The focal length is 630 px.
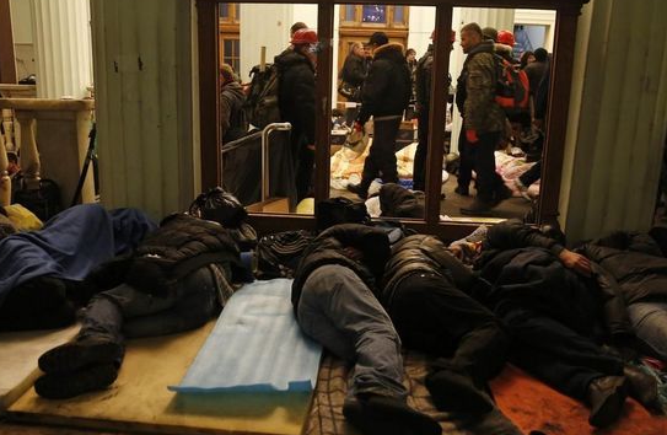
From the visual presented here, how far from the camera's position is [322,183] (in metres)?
4.46

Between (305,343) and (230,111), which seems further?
(230,111)

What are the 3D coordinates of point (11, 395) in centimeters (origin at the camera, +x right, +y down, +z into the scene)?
(-118, 65, 235)

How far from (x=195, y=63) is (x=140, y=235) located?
1236mm

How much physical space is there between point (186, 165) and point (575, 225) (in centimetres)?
269

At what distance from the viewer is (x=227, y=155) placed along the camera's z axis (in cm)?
477

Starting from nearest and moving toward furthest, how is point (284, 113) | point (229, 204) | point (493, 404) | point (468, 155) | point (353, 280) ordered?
point (493, 404) < point (353, 280) < point (229, 204) < point (284, 113) < point (468, 155)

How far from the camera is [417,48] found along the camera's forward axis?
23.0 feet

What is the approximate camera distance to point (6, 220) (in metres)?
3.64

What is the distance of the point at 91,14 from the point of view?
409 centimetres

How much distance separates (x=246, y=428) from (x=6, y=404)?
2.94 ft

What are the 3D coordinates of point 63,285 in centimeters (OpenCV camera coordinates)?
(-123, 31, 292)

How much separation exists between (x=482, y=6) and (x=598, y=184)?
1.41 meters

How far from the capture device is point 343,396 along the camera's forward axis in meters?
2.42

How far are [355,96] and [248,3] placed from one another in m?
1.93

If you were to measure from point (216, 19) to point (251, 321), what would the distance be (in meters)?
2.23

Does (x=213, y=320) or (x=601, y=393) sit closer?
(x=601, y=393)

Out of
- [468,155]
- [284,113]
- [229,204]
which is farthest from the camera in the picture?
[468,155]

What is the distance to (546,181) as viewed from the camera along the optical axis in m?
4.27

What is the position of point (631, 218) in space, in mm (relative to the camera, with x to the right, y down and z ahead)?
(1977, 4, 4086)

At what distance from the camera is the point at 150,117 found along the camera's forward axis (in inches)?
165

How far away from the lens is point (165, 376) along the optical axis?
8.35ft

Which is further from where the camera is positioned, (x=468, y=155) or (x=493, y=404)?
(x=468, y=155)
